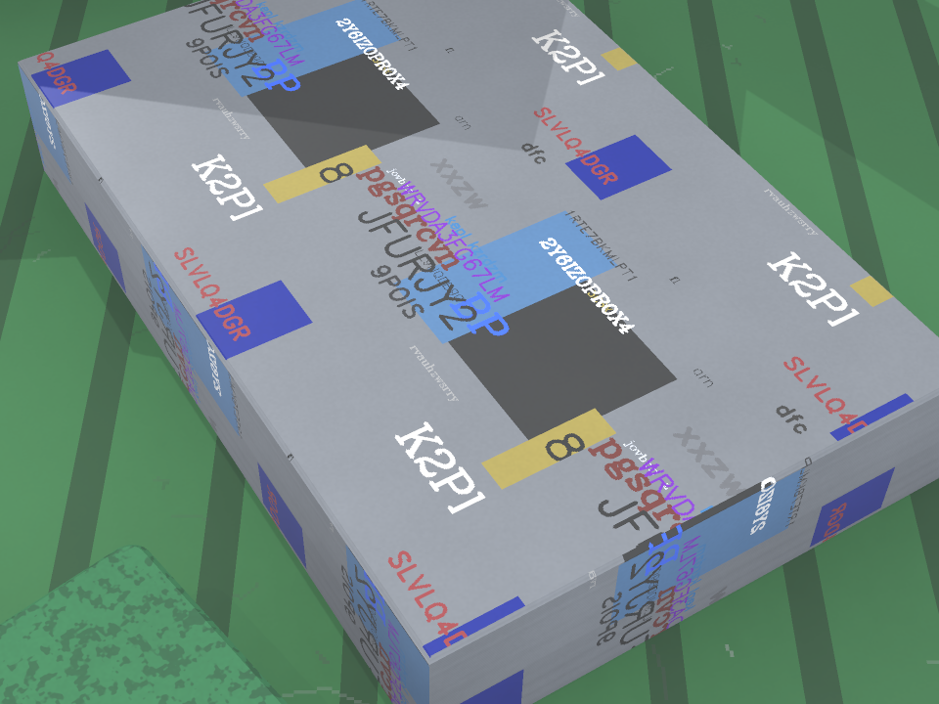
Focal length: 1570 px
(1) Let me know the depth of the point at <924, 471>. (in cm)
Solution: 28.4 centimetres.
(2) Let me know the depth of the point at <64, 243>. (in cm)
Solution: 32.9 centimetres.
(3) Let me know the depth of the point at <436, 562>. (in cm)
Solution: 24.0 centimetres.
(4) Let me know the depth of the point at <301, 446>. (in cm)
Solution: 25.5 centimetres.
